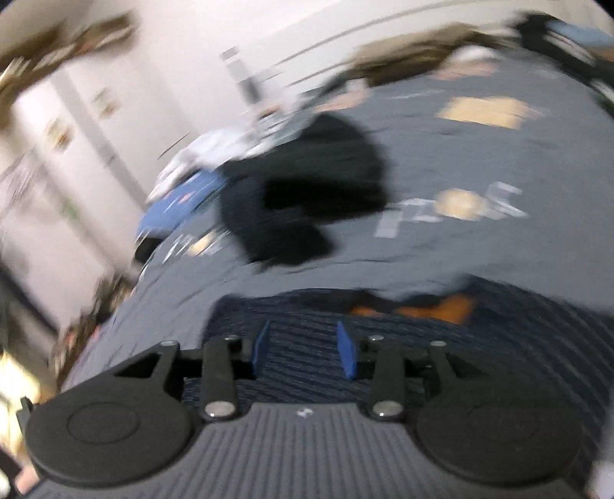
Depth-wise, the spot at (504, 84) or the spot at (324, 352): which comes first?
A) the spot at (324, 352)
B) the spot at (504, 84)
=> A
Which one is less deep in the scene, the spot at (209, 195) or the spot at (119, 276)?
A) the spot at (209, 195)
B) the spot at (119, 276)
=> A
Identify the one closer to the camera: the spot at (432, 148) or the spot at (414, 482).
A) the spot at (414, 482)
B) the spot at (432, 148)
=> A
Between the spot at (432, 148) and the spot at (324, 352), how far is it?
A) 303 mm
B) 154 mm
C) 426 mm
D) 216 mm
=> C
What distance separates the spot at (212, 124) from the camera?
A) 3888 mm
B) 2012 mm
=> B
